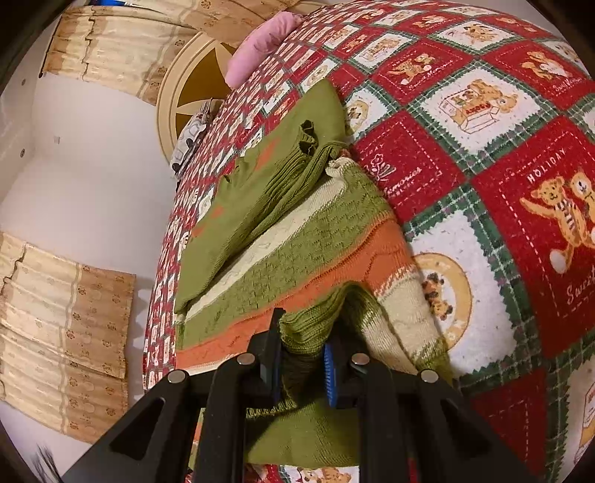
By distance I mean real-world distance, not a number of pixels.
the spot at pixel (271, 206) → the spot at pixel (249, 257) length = 5.7 cm
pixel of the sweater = (298, 230)
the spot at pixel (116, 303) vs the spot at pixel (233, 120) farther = The spot at pixel (116, 303)
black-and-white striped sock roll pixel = Not found
